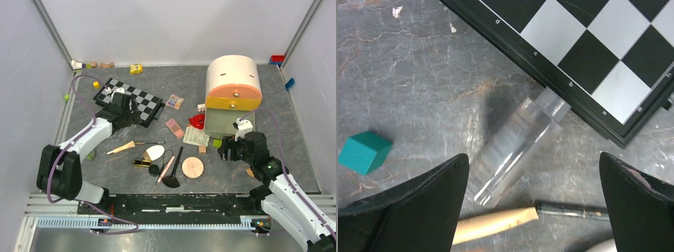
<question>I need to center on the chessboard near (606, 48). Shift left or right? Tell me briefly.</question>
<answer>Right, that's it.</answer>
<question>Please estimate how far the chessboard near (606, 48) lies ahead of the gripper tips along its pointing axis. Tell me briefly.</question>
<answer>It's 79mm.</answer>
